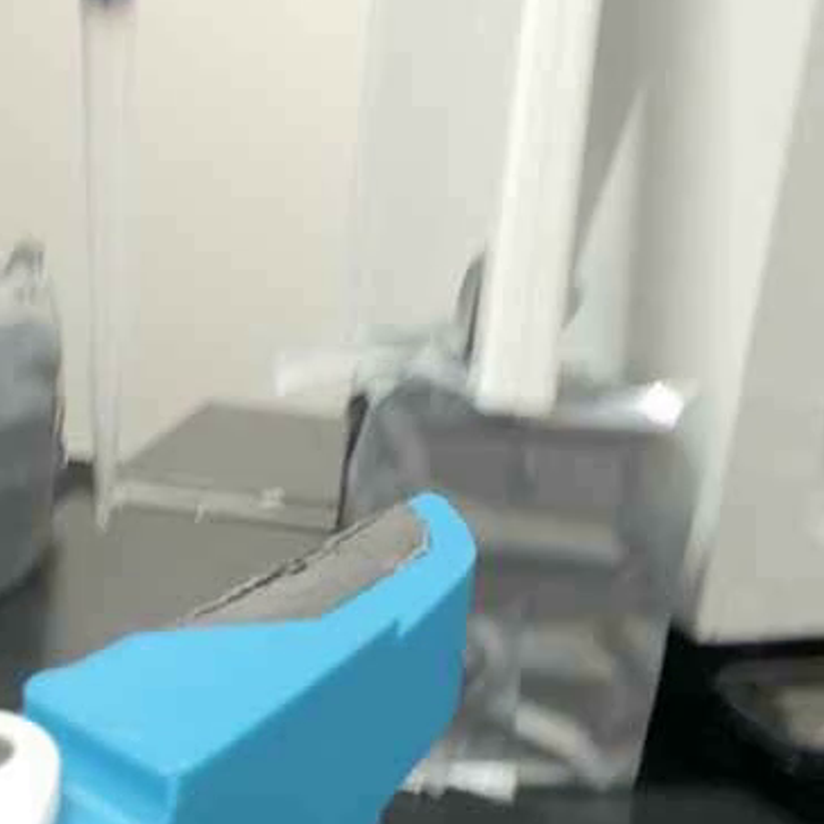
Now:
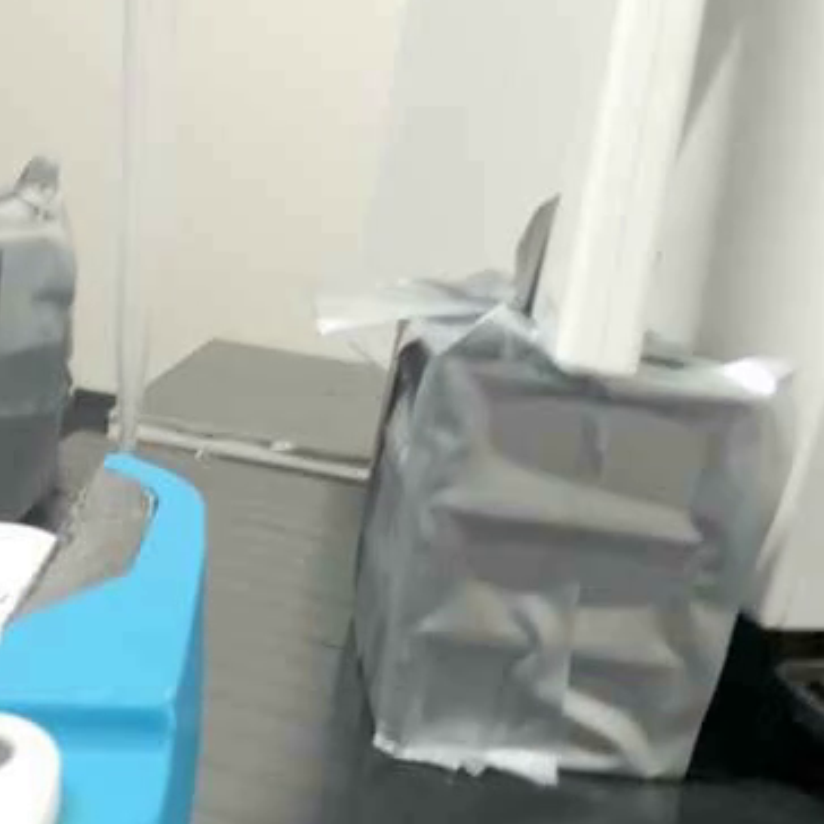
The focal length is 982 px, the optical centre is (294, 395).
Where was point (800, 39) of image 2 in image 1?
[689, 103]
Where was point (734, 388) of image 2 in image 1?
[639, 419]
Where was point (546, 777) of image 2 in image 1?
[504, 794]
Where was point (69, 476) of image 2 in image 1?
[64, 539]
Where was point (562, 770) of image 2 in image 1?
[520, 786]
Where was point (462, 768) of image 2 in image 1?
[424, 792]
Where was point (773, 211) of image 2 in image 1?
[679, 257]
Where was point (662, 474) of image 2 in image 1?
[586, 500]
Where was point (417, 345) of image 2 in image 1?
[362, 397]
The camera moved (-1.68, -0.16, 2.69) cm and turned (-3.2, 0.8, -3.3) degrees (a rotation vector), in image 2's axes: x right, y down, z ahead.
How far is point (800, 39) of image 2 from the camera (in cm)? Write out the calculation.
In image 1: (689, 103)
Lens distortion: too large to triangulate
Estimated depth ≈ 27.6 cm
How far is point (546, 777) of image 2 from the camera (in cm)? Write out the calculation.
In image 1: (504, 794)
Lens distortion: small
Without the rotation = (504, 794) rotated by (3.2, -0.8, 3.3) degrees = (464, 741)
Disparity in x = 464 − 546 = -82 px
Pixels from centre = 464 − 294 = 170 px
Depth = (focal length × move right − pixels from centre × move ahead) ÷ disparity = (982 × (-1.68) − 170 × 2.69) ÷ (-82) = (-1649.76 − 457.3) ÷ (-82) = -2107.06 ÷ (-82) = 25.7 cm
